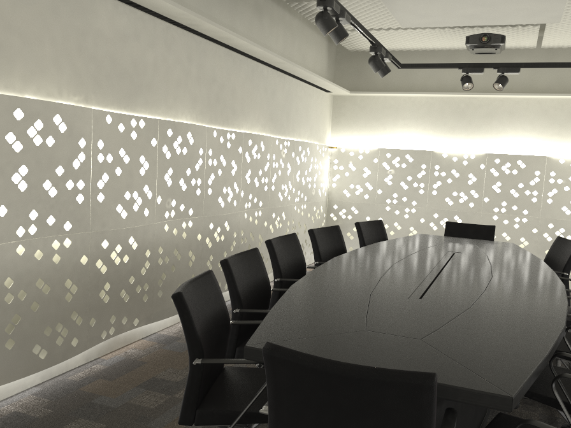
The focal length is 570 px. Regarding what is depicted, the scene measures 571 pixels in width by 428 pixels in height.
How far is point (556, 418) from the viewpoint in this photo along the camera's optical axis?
2.79 metres

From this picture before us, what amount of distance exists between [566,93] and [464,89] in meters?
1.88

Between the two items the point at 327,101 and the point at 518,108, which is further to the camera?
the point at 327,101

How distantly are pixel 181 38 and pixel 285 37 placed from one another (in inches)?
72.5

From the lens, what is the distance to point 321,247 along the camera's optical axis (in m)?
3.81

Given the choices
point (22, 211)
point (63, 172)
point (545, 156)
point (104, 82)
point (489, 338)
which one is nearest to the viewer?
point (489, 338)

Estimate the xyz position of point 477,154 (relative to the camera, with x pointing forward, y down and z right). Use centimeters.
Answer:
(622, -66, 211)

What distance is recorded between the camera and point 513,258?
3661 millimetres

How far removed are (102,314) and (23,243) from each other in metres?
0.72

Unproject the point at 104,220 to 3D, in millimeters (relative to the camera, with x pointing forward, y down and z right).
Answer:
(3116, 34, -994)

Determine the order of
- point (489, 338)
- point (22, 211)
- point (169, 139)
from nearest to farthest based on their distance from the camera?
point (489, 338), point (22, 211), point (169, 139)

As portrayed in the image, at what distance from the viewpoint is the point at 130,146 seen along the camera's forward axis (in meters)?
3.30

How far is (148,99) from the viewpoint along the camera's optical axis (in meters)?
3.50

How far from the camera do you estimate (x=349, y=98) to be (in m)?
6.85

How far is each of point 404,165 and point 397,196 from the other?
387 mm

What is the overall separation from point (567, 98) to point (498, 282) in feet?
13.0

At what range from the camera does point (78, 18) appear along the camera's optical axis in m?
2.91

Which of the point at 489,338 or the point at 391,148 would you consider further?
the point at 391,148

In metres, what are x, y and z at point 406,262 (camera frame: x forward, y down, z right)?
(3.27, 0.28, 0.70)

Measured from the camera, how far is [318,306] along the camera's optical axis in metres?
2.13

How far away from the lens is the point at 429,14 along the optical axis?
3.53 m

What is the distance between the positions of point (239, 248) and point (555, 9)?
9.31 feet

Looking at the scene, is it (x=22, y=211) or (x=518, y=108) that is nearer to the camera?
(x=22, y=211)
